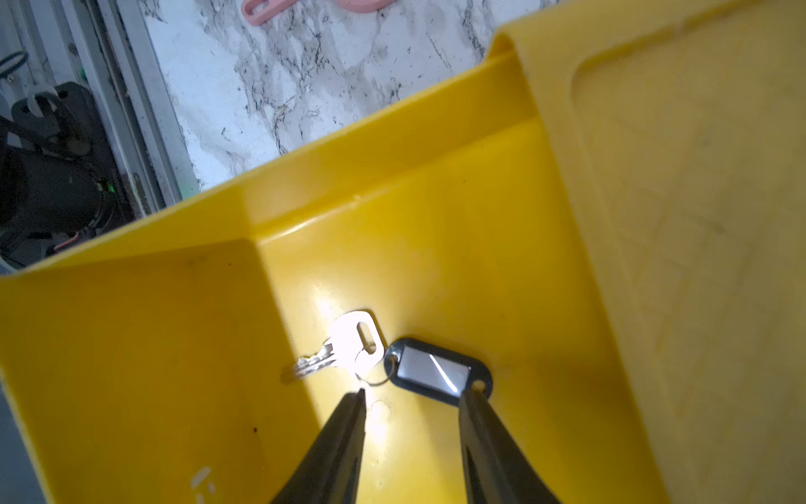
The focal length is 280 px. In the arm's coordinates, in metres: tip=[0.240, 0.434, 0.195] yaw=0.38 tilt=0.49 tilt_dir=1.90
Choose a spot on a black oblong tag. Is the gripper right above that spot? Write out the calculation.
Black oblong tag: at (438, 371)
Where the gripper would land: (404, 375)
Error right in the picture ≈ 0.014 m
Error up in the picture ≈ 0.002 m
Picture right, in the arm's axes = (cos(yaw), sin(yaw)) = (cos(0.38), sin(0.38)) = (0.929, 0.371)
Picture up, in the arm's axes = (-sin(yaw), cos(yaw)) = (-0.371, 0.929)
Move = error right × picture right + error up × picture up = 0.014 × (0.929, 0.371) + 0.002 × (-0.371, 0.929) = (0.012, 0.007) m
Target = tip + move = (0.240, 0.434) + (0.012, 0.007) = (0.252, 0.441) m
Length of the move = √(0.012² + 0.007²) = 0.014 m
Lined up (within 0.02 m)? 0.014 < 0.02, so yes
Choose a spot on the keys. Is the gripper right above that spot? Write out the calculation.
Keys: at (349, 345)
Where the gripper would land: (404, 375)
Error right in the picture ≈ -0.026 m
Error up in the picture ≈ 0.010 m
Picture right, in the arm's axes = (cos(yaw), sin(yaw)) = (cos(0.38), sin(0.38)) = (0.929, 0.371)
Picture up, in the arm's axes = (-sin(yaw), cos(yaw)) = (-0.371, 0.929)
Move = error right × picture right + error up × picture up = -0.026 × (0.929, 0.371) + 0.010 × (-0.371, 0.929) = (-0.028, 0.000) m
Target = tip + move = (0.240, 0.434) + (-0.028, 0.000) = (0.212, 0.434) m
Length of the move = √((-0.028)² + 0.000²) = 0.028 m
Lined up (within 0.02 m)? 0.028 ≥ 0.02, so no
